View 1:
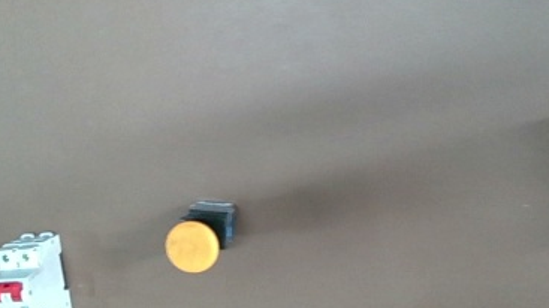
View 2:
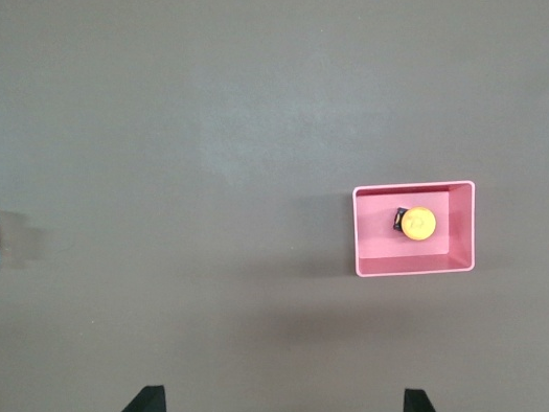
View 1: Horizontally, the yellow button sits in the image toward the left.
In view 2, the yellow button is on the right.
